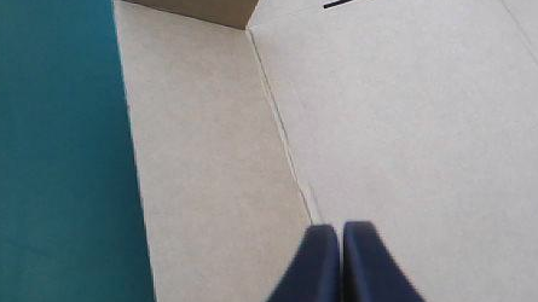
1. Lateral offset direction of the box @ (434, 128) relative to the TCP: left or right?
right
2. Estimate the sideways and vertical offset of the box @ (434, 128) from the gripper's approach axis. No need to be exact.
right by 0.07 metres, then down by 0.07 metres
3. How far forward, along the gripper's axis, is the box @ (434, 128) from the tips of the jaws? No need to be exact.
0.25 metres
